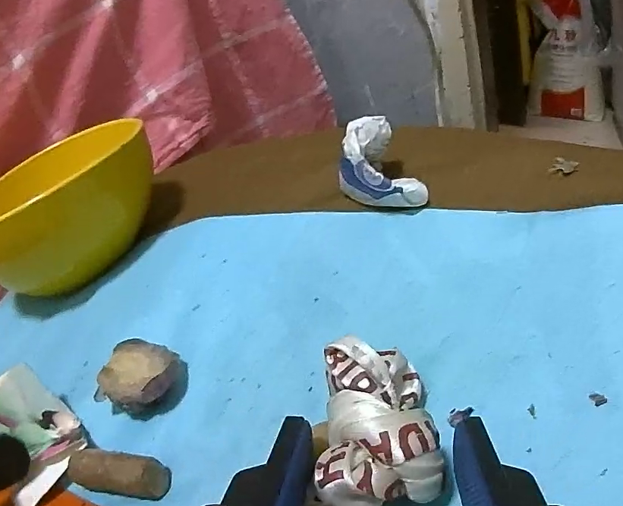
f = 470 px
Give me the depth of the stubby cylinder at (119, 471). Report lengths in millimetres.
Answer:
128
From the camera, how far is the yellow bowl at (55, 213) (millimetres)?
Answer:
209
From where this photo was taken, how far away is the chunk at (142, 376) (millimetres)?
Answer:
159
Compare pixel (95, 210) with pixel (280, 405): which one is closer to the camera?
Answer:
pixel (280, 405)
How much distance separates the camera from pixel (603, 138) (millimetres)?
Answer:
1143
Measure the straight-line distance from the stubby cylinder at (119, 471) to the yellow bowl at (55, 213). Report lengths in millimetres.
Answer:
137
